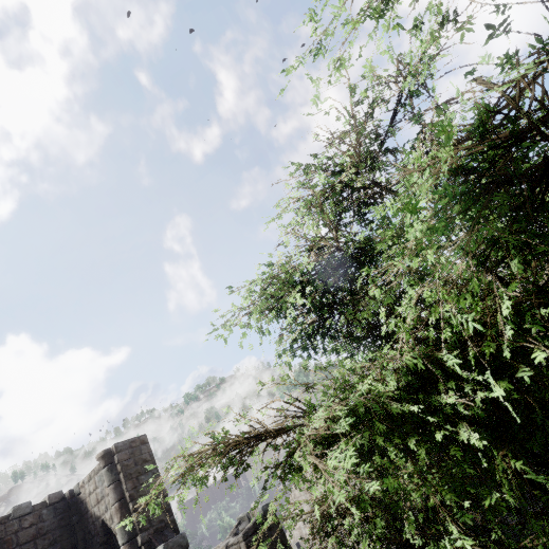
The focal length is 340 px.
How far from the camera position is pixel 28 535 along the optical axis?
1227 cm

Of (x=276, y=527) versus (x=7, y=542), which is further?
(x=7, y=542)

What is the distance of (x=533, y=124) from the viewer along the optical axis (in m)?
1.80

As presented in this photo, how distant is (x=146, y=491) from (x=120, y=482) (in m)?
0.95

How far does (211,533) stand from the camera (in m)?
71.0

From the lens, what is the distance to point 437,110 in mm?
1845

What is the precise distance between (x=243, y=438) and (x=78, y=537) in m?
15.3

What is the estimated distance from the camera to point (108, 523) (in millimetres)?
12042

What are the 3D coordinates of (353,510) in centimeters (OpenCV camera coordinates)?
(56, 167, 230)

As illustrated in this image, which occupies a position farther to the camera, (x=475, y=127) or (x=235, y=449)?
(x=235, y=449)

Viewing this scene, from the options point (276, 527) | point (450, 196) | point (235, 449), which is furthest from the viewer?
point (276, 527)

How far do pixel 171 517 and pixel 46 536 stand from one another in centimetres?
576

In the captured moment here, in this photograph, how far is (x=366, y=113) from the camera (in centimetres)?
418

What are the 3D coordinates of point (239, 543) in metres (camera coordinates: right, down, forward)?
(-0.84, 6.50, 7.77)

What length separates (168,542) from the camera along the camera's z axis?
10114 millimetres

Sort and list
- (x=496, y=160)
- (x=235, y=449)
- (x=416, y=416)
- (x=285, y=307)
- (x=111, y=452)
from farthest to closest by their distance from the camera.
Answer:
(x=111, y=452) → (x=285, y=307) → (x=235, y=449) → (x=416, y=416) → (x=496, y=160)

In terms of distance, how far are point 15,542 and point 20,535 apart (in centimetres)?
22

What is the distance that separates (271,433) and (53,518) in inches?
612

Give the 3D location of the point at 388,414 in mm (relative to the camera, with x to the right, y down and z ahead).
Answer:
(1004, 1237, 2908)

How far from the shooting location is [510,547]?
12.3ft

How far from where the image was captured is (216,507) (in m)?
74.7

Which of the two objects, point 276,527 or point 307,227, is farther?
point 276,527

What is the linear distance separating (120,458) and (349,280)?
11.5 m
